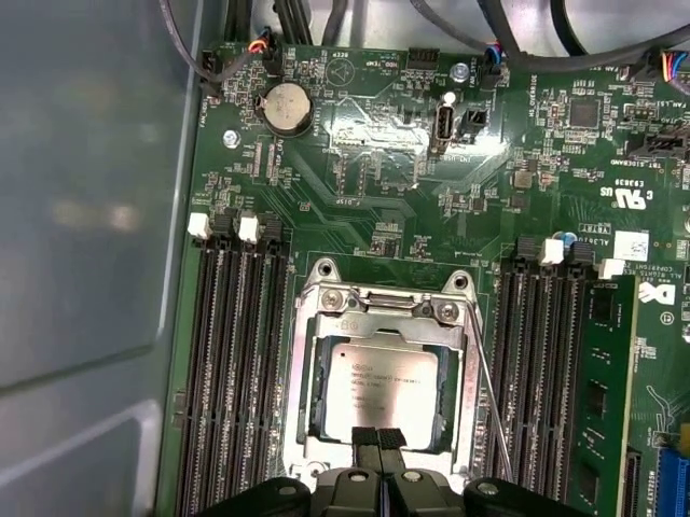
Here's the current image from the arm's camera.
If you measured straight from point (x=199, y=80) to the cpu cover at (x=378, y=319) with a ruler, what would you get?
129 mm
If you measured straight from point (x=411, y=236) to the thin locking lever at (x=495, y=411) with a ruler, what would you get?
78 mm
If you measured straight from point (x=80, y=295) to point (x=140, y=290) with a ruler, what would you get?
33 mm
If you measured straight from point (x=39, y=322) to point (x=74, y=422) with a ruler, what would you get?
38 mm
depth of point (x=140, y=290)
160 mm
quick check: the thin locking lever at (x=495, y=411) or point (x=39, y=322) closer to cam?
Point (x=39, y=322)
